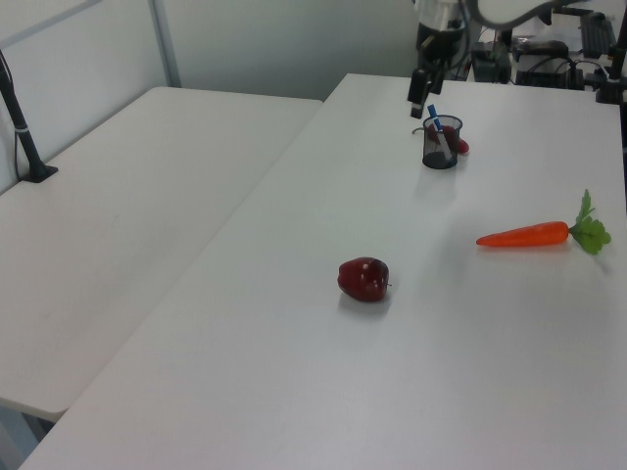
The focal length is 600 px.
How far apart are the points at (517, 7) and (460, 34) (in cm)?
18.0
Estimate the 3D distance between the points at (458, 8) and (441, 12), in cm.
2.7
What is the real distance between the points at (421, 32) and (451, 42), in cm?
5.2
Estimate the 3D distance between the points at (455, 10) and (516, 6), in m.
0.141
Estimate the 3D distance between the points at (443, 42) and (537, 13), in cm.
18.6
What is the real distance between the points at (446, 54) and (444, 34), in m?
0.035
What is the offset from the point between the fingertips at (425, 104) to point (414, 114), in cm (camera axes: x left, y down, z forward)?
2.7, 2.7, -4.1
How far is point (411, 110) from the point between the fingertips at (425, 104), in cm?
5.8
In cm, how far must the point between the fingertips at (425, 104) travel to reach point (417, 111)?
5.9
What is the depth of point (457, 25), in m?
0.949
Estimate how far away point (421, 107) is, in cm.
106.8
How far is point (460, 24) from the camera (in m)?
0.962
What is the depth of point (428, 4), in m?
0.947
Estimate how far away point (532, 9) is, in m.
0.819
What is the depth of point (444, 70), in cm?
108.6
